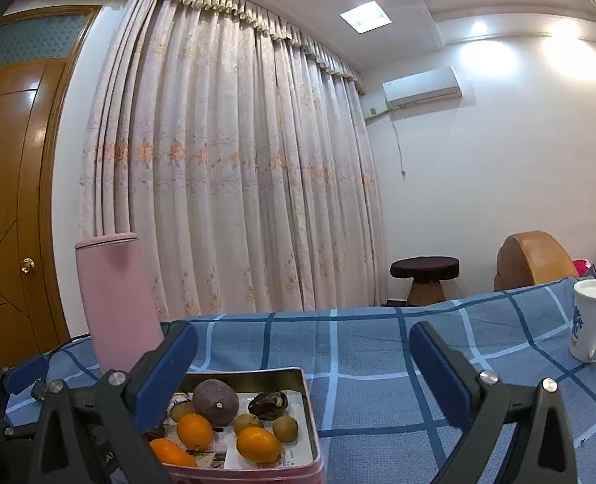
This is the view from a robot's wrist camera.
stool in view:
yes
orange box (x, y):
not in view
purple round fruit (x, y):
(215, 401)
